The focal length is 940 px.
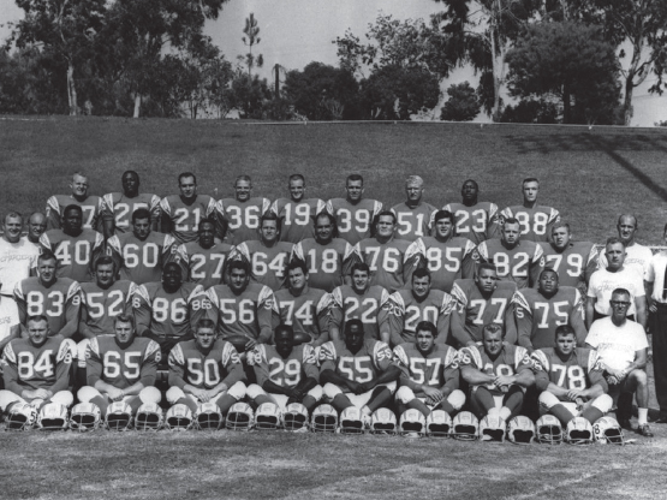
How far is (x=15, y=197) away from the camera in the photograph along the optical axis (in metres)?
19.6

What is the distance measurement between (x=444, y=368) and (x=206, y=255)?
2577 mm

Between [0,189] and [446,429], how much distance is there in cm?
1541

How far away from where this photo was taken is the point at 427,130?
24517 millimetres

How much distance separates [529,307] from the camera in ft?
27.3

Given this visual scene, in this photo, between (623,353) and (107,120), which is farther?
(107,120)

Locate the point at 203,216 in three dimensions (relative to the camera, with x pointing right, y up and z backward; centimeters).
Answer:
(-133, 34, -959)

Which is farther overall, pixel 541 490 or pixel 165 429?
pixel 165 429

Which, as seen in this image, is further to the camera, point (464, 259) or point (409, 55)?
point (409, 55)

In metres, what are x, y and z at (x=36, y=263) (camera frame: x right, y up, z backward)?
(-2.75, -0.13, -8.65)

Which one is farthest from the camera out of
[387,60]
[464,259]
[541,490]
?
[387,60]

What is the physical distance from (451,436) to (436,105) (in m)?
9.22

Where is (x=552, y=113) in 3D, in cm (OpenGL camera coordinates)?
(594, 371, -2564)

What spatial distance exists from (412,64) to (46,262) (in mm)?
7637

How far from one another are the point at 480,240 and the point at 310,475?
4.36 metres

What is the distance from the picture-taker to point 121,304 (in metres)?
8.39

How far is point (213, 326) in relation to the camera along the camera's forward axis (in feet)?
26.0

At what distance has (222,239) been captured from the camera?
975 cm

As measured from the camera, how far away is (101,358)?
25.7ft

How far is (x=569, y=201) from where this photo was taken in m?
18.8

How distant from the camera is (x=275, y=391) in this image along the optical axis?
783cm

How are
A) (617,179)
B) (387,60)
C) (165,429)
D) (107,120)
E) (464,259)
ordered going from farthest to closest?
(107,120)
(617,179)
(387,60)
(464,259)
(165,429)

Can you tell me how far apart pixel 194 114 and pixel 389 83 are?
9554 millimetres
